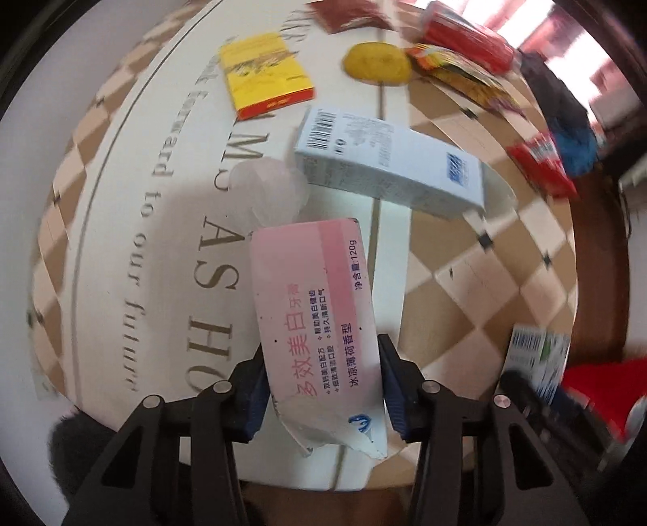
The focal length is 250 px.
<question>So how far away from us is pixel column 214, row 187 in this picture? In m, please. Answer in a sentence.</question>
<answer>In this image, the depth of pixel column 214, row 187 is roughly 0.153 m.</answer>
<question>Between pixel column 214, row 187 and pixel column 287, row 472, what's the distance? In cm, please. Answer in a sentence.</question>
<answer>The actual distance between pixel column 214, row 187 and pixel column 287, row 472 is close to 20.9 cm.</answer>
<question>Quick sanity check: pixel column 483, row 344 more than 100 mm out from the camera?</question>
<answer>yes</answer>
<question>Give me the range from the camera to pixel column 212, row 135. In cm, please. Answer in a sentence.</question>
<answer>Pixel column 212, row 135 appears at a camera distance of 15.6 cm.</answer>
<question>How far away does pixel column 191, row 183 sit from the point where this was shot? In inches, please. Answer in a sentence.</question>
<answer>Relative to the camera, pixel column 191, row 183 sits at a depth of 6.0 in.</answer>
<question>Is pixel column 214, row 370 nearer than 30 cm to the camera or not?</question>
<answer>yes</answer>
